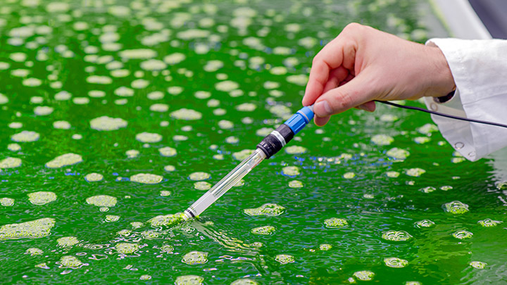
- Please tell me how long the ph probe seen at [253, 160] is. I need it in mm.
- 157 mm
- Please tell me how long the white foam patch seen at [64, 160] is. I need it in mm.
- 38 mm
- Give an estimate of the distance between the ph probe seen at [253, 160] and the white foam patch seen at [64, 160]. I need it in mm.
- 224 mm
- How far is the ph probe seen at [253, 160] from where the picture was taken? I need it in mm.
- 787 mm
